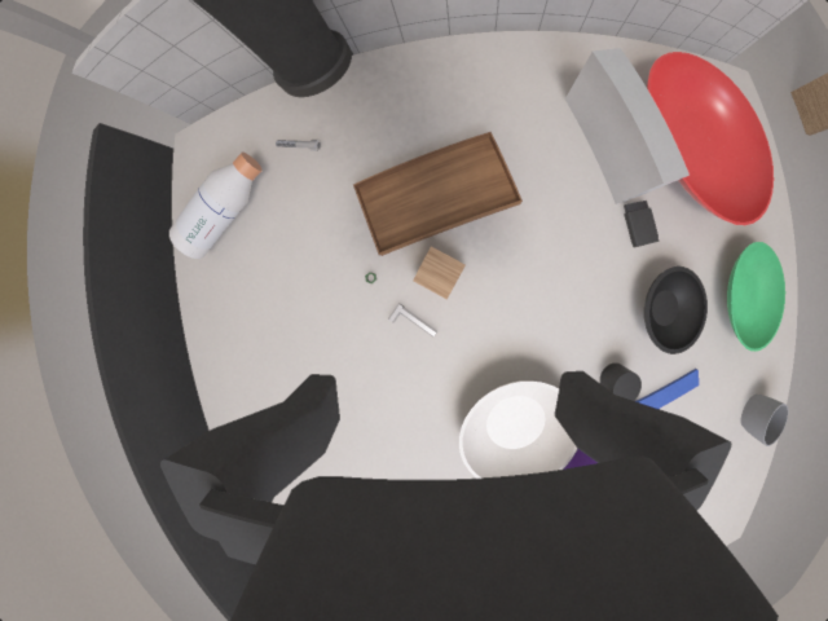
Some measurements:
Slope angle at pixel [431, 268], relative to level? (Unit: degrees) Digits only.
0

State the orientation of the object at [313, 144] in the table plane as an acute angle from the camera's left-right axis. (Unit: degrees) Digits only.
13

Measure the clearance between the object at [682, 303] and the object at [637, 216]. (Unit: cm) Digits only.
2.9

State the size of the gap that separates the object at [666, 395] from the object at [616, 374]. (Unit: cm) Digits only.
2.3

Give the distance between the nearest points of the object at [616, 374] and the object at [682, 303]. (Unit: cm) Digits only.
3.2

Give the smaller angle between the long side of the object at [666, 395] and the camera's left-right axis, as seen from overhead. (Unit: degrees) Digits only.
21

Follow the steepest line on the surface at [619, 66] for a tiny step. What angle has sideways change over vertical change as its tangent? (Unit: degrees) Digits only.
90

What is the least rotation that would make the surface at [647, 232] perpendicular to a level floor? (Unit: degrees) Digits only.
90

